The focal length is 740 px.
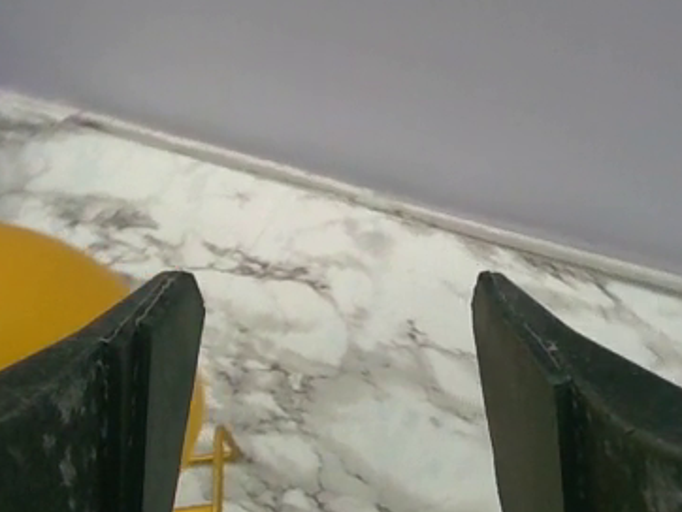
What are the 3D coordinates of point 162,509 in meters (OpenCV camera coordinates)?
(-0.029, 0.041, 0.125)

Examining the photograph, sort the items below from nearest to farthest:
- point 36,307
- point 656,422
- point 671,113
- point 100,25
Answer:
point 656,422
point 36,307
point 671,113
point 100,25

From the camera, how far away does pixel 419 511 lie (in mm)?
418

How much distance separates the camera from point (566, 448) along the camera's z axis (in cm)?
8.0

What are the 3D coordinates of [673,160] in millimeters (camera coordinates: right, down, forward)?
(196, -56, 426)

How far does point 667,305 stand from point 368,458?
0.717 ft

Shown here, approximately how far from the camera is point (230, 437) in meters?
0.451

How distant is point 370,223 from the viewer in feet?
1.780

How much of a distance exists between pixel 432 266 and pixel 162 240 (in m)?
0.199

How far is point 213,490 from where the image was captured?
428 millimetres

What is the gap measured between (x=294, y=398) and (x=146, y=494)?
1.162 ft

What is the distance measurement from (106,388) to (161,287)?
4.0 centimetres

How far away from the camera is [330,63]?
0.479m

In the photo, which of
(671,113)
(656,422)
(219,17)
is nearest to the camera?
(656,422)

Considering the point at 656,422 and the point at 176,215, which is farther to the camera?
the point at 176,215

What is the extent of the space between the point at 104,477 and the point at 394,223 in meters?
0.452

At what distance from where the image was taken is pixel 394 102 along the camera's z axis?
483 millimetres

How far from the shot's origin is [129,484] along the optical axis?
4.18 inches

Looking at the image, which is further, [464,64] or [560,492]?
[464,64]

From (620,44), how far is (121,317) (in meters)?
0.340

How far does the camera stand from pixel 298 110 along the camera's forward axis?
0.532 m

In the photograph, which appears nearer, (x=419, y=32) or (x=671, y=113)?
(x=671, y=113)

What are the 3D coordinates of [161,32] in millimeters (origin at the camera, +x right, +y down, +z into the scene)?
(-130, -162, 527)
